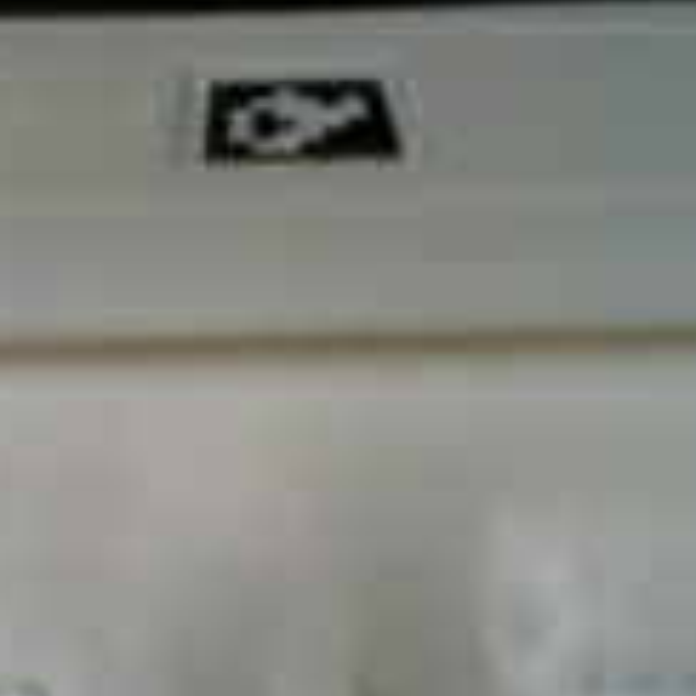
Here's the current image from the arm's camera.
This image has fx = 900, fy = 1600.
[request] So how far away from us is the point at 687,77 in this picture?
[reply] 0.094 meters.
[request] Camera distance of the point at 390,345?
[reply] 0.064 meters.
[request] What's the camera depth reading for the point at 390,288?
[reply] 0.066 meters.
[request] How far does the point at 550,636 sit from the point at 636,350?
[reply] 0.015 meters.
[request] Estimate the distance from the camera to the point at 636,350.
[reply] 0.076 meters.
